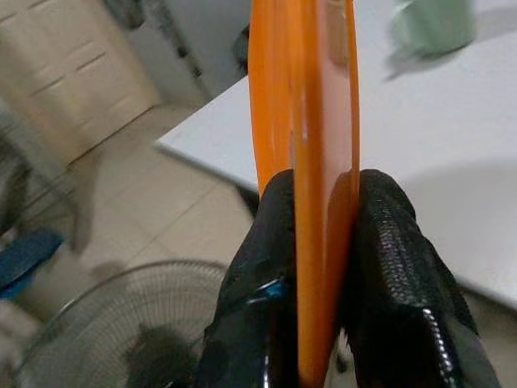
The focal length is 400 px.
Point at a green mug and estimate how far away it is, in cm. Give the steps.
Pixel: (435, 5)
Opposite edges: (394, 13), (473, 6)
Size in pixels = √((473 − 394)² + (13 − 6)²) = 79 px
True size ≈ 8.5 cm
Depth = focal length × true size ÷ size in pixels = 400 × 8.5 ÷ 79 = 43.0 cm
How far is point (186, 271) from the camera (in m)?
0.656
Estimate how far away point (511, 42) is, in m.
0.417
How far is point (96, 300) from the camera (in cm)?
60.4
